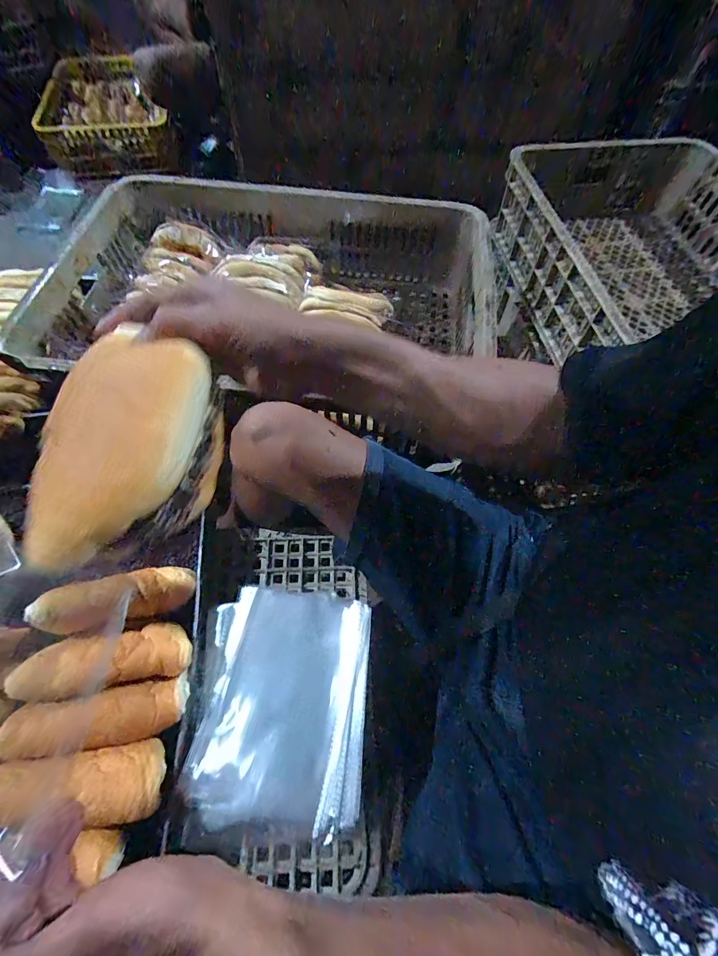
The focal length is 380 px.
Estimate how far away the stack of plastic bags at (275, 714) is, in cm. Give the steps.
Endpoints: (270, 587), (270, 842)
Real size ~ 28.8 cm
Size in pixels = 842 - 587 = 255 px
Depth = focal length * real size / size in pixels = 380 * 28.8 / 255 = 42.9 cm
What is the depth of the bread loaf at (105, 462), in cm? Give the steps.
Endpoints: (139, 325), (56, 572)
Real size ~ 13.0 cm
Size in pixels = sqrt((139 - 56)**2 + (572 - 325)**2) = 261 px
Depth = focal length * real size / size in pixels = 380 * 13.0 / 261 = 18.9 cm
